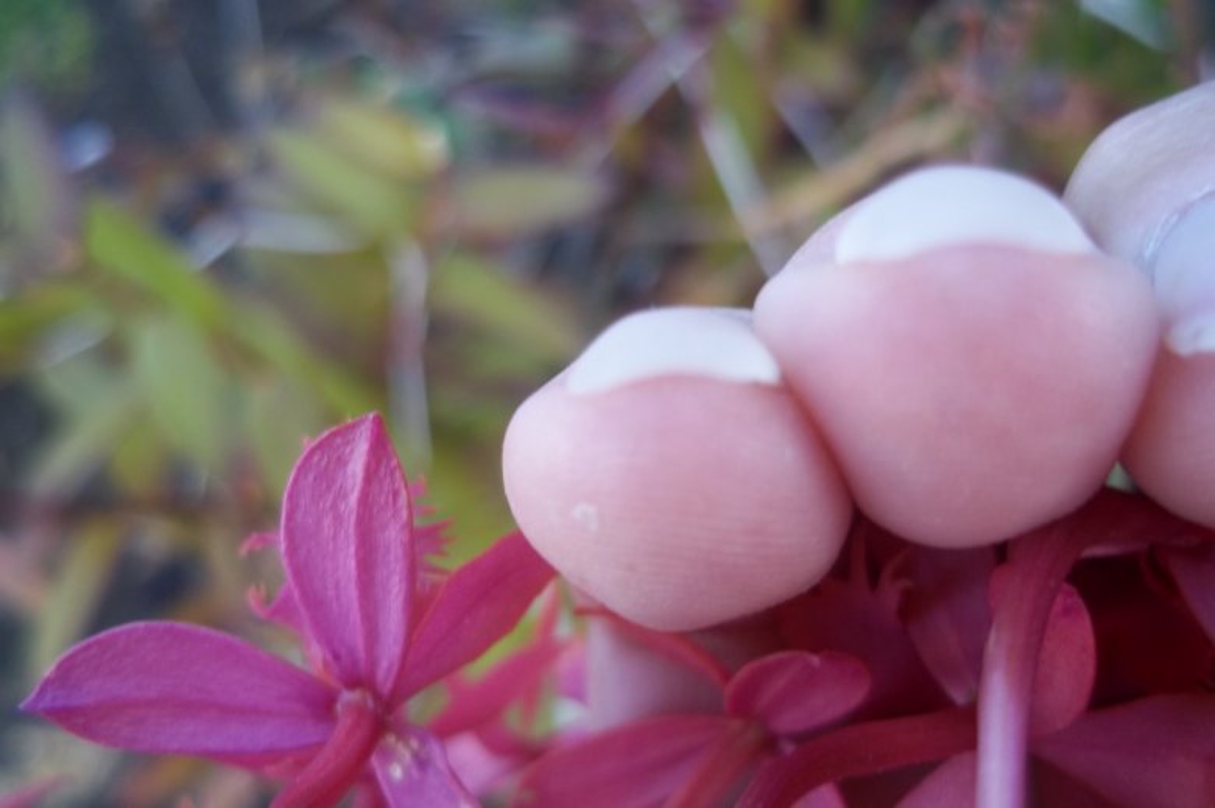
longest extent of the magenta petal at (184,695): 0.5 in
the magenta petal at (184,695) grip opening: 0.2 in
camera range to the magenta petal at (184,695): 3.1 in
